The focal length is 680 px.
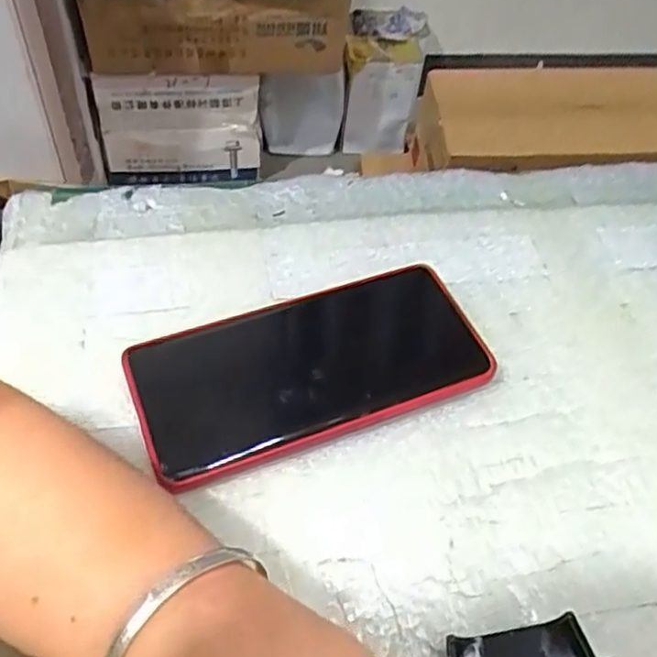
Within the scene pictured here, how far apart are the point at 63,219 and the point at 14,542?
220 millimetres

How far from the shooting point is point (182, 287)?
1.154ft

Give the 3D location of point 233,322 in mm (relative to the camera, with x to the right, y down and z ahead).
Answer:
(-47, -3, 332)

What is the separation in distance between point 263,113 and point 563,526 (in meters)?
1.304

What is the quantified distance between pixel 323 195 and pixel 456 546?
21.6 centimetres

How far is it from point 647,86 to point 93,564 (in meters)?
1.500

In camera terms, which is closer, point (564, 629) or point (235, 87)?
point (564, 629)

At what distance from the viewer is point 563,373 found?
0.341 meters

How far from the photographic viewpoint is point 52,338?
0.325 m

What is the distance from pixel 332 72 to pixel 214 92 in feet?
0.789

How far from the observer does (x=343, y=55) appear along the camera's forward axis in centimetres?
135.1

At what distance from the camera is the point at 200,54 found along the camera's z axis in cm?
131.6

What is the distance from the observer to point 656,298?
372 mm

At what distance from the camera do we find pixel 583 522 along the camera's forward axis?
0.291 metres

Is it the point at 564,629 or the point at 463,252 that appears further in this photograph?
the point at 463,252

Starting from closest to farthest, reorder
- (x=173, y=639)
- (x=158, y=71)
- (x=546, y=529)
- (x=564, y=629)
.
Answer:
(x=173, y=639)
(x=564, y=629)
(x=546, y=529)
(x=158, y=71)

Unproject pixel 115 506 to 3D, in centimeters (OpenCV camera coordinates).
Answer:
(-6.7, 5.6, 21.3)

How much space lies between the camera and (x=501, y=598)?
0.883ft

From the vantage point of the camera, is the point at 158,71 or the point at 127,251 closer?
the point at 127,251

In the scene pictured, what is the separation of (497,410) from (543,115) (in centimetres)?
124.6

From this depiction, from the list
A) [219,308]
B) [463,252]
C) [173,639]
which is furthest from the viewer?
[463,252]

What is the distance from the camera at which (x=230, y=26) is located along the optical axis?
122.7 cm

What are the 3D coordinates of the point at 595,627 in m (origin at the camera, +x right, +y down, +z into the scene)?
(0.103, 0.116, 0.265)
